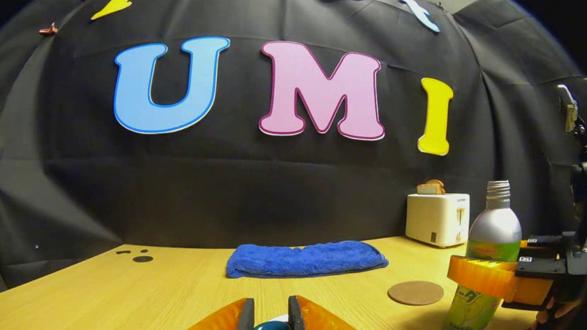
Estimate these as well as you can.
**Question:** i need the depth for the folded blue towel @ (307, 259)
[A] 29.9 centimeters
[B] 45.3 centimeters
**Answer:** [B] 45.3 centimeters

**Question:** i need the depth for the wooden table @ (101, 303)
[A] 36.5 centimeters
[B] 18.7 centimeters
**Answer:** [B] 18.7 centimeters

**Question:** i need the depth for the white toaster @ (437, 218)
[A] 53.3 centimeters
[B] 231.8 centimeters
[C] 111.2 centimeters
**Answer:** [A] 53.3 centimeters

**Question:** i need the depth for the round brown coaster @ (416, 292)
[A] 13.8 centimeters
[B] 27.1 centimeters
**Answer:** [B] 27.1 centimeters

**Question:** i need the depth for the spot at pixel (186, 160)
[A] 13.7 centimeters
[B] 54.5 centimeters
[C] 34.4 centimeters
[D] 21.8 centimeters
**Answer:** [B] 54.5 centimeters

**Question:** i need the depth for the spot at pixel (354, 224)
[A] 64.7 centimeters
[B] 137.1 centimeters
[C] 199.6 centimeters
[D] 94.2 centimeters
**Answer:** [A] 64.7 centimeters

